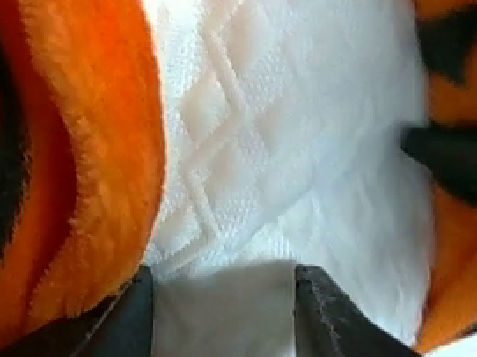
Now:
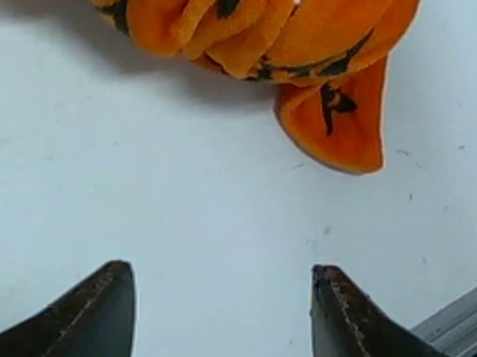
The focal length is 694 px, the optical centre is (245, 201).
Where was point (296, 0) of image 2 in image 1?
hidden
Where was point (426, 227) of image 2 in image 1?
hidden
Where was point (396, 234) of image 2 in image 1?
hidden
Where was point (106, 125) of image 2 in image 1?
out of view
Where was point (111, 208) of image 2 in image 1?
out of view
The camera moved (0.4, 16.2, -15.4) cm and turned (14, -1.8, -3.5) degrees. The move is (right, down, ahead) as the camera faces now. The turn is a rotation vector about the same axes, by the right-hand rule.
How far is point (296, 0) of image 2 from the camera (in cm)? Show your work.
Match in image 1: hidden, so can't triangulate
Depth by eye ≈ 31.0 cm
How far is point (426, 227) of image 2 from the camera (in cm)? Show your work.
Match in image 1: hidden, so can't triangulate
Depth by eye ≈ 56.3 cm
